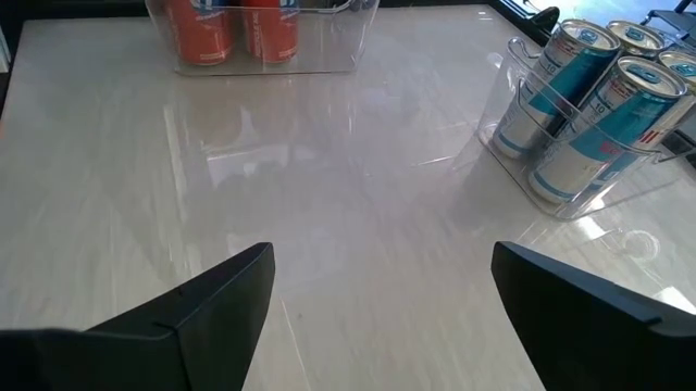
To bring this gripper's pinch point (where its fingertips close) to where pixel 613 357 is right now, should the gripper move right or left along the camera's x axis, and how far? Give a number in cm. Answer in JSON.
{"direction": "right", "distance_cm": 3.6}

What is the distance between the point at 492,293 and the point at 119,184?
33.1 cm

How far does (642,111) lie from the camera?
0.870 feet

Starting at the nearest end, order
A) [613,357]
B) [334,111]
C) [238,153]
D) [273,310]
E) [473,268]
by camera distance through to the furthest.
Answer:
[613,357], [273,310], [473,268], [238,153], [334,111]

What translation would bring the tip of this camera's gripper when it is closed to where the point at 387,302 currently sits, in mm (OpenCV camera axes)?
(15, 64, 162)

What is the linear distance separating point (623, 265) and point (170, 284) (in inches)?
15.48

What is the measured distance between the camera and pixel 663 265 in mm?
333

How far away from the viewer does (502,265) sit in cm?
10.0

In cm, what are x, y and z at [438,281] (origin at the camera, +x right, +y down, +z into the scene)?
(6.9, 7.0, 28.9)

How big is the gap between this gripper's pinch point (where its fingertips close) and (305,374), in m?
0.164

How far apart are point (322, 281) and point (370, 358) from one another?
2.60 inches

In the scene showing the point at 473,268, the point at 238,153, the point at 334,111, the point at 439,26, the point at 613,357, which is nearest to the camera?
the point at 613,357

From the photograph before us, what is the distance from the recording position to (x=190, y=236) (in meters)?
0.283

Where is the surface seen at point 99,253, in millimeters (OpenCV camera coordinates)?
(-192, 43, 263)

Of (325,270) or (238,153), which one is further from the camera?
(238,153)

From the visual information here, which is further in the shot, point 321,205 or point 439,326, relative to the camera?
point 321,205

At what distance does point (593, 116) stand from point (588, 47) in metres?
0.057

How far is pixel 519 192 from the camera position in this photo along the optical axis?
1.203 feet

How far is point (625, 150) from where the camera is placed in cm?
29.2

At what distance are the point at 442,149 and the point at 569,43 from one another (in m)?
0.149

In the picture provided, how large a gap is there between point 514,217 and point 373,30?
361 mm

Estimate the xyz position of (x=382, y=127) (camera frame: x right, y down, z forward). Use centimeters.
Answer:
(3.2, -7.8, 40.0)

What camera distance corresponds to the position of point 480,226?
33.1cm

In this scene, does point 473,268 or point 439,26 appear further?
point 439,26

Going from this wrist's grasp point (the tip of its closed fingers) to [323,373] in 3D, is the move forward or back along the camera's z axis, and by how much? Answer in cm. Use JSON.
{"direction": "forward", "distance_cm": 12.5}

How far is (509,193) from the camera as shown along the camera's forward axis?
0.363m

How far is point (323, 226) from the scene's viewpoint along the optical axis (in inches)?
12.05
